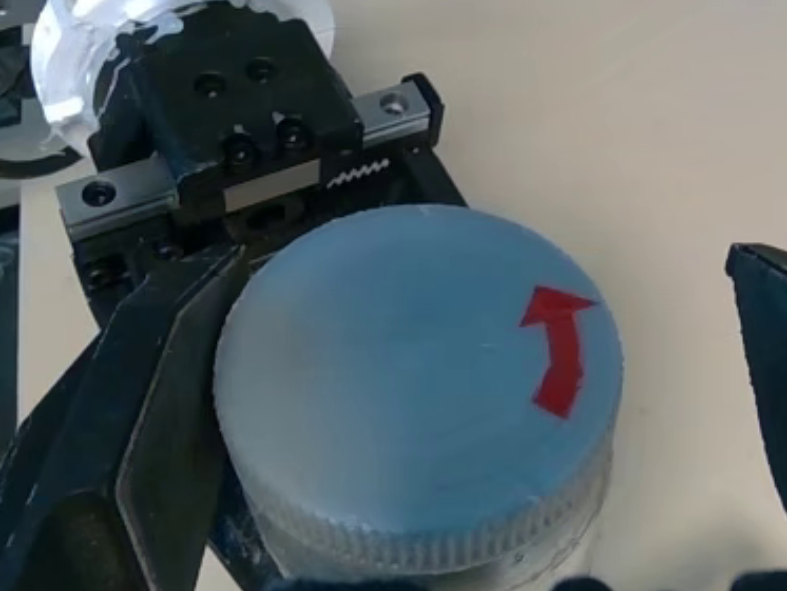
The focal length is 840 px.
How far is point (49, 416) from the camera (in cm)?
8.3
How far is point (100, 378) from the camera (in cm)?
8.7
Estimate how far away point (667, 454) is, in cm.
30.6
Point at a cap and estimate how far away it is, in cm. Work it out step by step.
Location: (420, 376)
Edge pixels: (213, 374), (616, 419)
Size in pixels = sqrt((616 - 213)**2 + (419 - 374)**2) = 406 px
Physical size ~ 4.6 cm
Depth = focal length * physical size / size in pixels = 840 * 4.6 / 406 = 9.5 cm
